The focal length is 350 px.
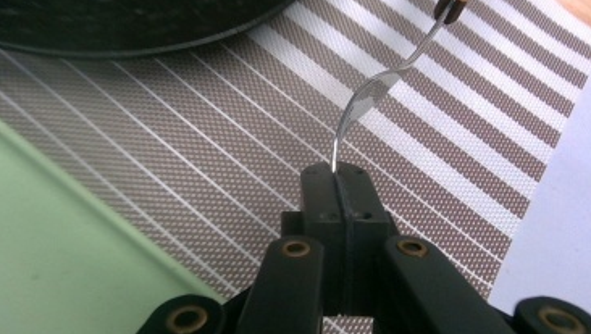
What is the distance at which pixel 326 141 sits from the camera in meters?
0.150

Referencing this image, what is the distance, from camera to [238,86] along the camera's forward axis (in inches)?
5.95

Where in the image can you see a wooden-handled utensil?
[378, 83]

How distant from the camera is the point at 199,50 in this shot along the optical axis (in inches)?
6.04

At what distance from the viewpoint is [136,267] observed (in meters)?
0.117

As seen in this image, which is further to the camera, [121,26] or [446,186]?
[446,186]

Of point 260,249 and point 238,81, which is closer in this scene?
point 260,249

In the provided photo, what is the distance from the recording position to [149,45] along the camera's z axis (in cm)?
12.5

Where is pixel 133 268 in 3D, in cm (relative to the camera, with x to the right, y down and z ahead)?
(-5.4, 3.4, 11.7)

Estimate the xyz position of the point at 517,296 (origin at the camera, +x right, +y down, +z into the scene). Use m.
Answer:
(0.092, 0.054, 0.143)

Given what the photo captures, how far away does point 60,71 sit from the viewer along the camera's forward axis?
0.457ft

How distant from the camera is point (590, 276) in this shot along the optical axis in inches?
5.98

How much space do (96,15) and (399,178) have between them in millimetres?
137

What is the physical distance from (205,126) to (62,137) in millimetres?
53

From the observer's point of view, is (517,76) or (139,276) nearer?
(139,276)

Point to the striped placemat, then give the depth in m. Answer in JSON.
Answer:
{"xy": [225, 165], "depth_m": 0.139}

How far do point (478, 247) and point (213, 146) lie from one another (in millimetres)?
119

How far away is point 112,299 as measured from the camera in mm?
113
